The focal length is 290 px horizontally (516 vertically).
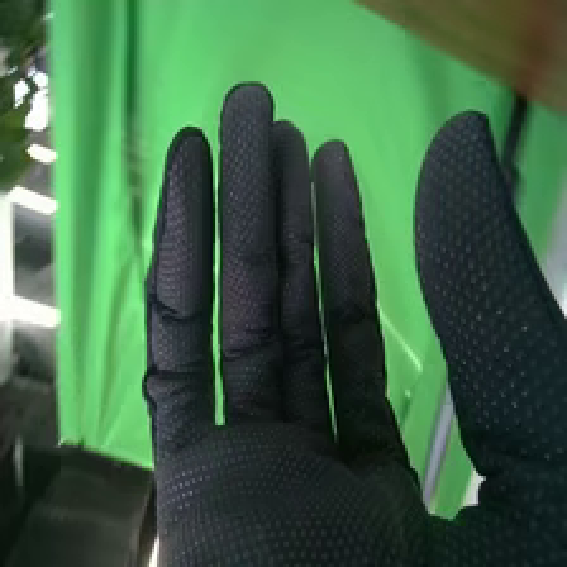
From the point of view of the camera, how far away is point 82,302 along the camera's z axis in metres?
1.139

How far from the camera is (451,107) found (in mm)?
1022

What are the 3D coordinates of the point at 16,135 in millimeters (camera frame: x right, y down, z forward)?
(-2096, -639, 2206)

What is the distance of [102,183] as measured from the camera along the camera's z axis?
1075 mm

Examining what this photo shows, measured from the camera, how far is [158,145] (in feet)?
3.489

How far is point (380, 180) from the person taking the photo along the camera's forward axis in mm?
1052

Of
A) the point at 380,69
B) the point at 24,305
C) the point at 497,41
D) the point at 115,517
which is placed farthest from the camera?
the point at 24,305

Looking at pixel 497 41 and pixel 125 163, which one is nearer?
pixel 497 41

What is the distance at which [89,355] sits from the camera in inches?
46.15

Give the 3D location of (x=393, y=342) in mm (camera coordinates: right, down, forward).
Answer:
(456, 147, 1211)

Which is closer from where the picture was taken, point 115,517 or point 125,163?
point 125,163

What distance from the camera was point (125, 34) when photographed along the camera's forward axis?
0.999 metres

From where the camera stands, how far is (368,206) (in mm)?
1067

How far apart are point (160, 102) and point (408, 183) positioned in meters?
0.934

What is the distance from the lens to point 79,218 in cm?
108.8

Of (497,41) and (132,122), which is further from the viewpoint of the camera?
(132,122)

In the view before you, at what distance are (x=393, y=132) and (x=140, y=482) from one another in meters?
2.279

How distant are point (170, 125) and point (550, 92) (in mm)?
1045

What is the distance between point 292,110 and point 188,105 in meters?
0.373

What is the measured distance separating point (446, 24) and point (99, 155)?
46.30 inches

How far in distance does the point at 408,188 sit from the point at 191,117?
32.21 inches

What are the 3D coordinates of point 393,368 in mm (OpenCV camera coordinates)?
(464, 211, 1232)

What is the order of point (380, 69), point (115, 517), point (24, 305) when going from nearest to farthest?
point (380, 69), point (115, 517), point (24, 305)
